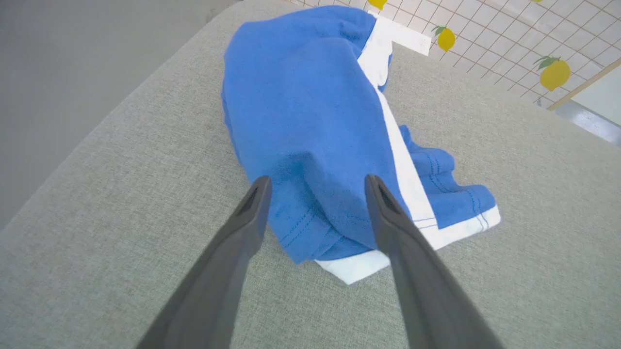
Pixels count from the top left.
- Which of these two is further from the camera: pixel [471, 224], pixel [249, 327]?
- Pixel [471, 224]
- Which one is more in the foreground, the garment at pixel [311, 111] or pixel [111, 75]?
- The garment at pixel [311, 111]
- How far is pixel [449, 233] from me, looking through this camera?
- 0.176 metres
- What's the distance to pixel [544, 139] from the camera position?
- 0.267 metres
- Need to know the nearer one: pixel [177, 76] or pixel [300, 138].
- Pixel [300, 138]
